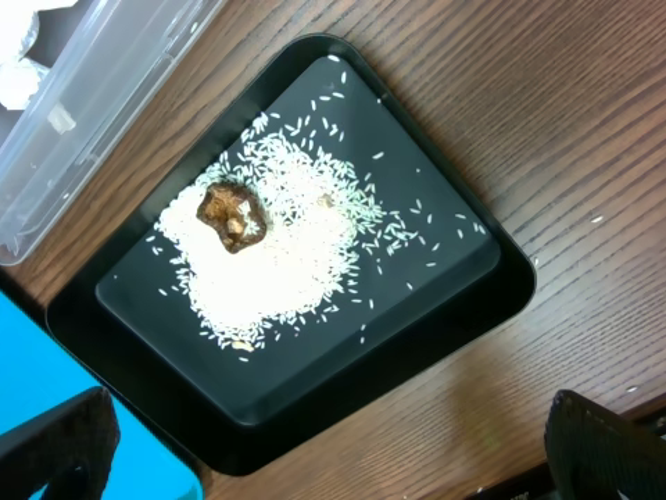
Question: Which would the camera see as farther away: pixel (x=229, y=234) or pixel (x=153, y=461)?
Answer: pixel (x=153, y=461)

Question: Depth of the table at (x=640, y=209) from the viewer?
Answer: 26.0 cm

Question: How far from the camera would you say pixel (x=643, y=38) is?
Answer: 22.6 cm

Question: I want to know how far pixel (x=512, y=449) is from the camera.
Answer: 34.1 cm

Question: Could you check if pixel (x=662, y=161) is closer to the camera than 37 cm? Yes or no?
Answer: yes

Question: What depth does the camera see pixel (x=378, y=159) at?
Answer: 26.4 cm

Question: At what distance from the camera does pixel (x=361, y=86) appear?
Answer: 25.0 cm

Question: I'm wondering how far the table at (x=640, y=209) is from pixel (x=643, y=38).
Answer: 9.2 cm

